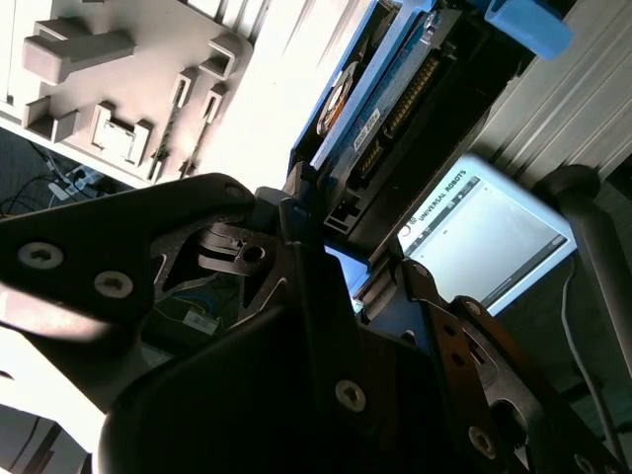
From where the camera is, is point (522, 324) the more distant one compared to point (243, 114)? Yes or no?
yes

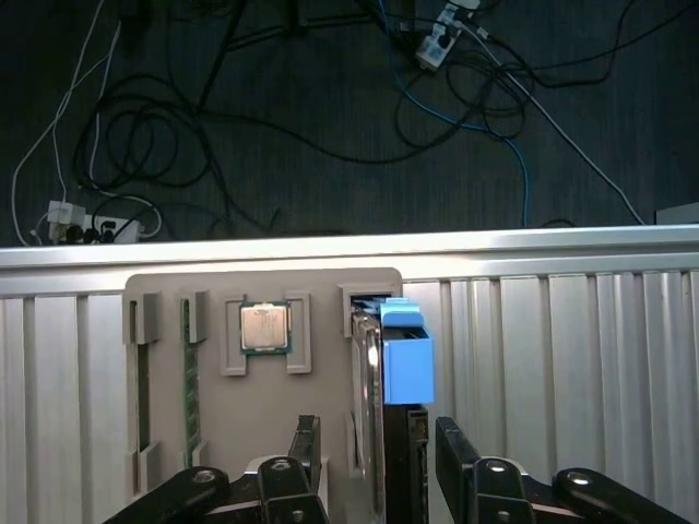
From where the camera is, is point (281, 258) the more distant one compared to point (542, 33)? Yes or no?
no

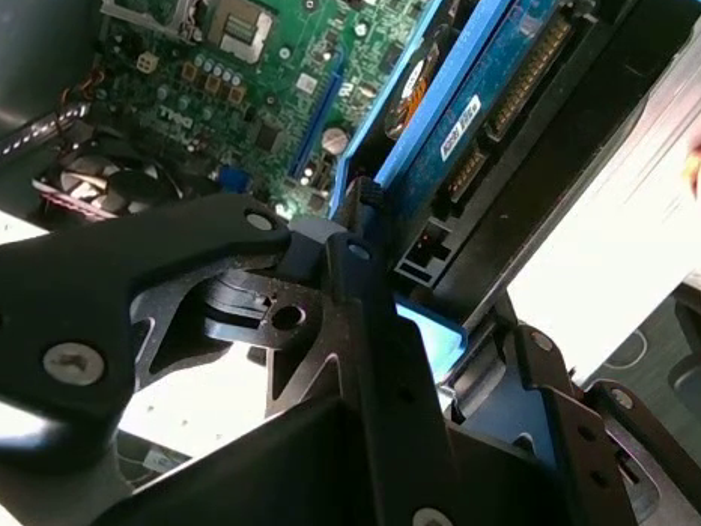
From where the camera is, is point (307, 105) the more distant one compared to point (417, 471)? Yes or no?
yes

